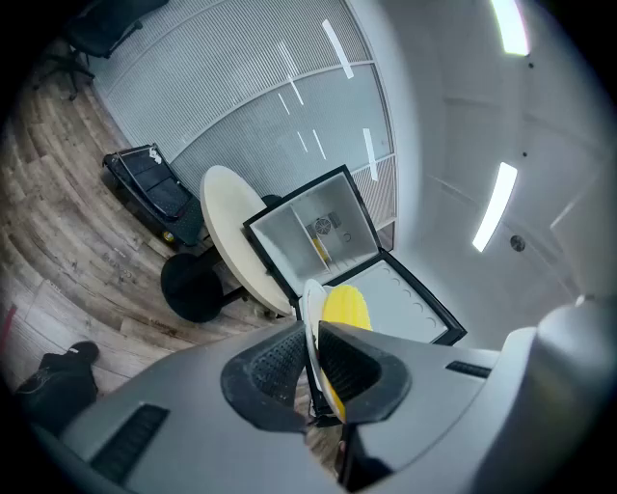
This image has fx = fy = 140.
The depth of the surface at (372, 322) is 40 cm.
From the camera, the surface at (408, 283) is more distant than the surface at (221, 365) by 38 cm.
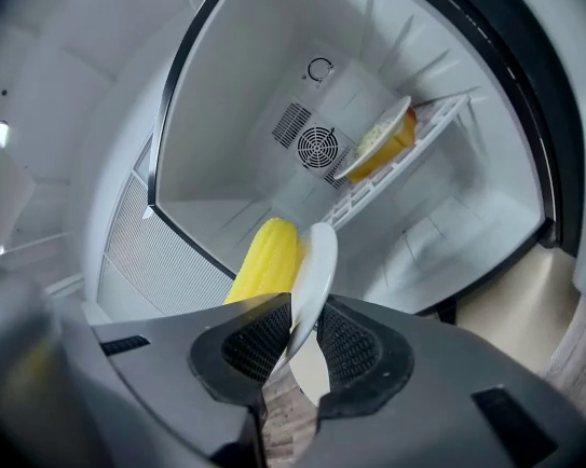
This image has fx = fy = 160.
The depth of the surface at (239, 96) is 19 cm.
